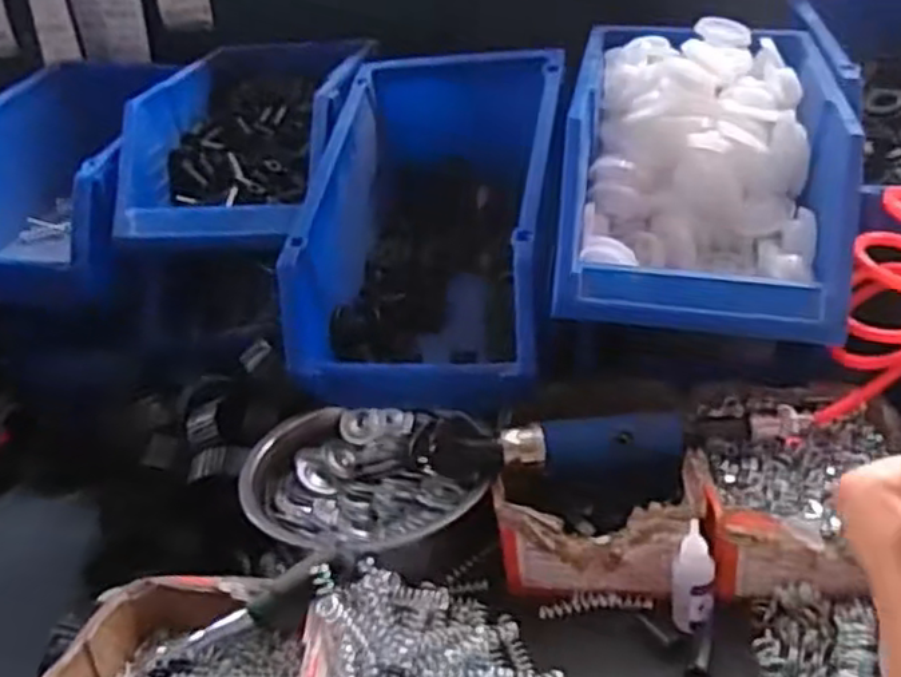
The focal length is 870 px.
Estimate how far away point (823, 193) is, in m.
0.62
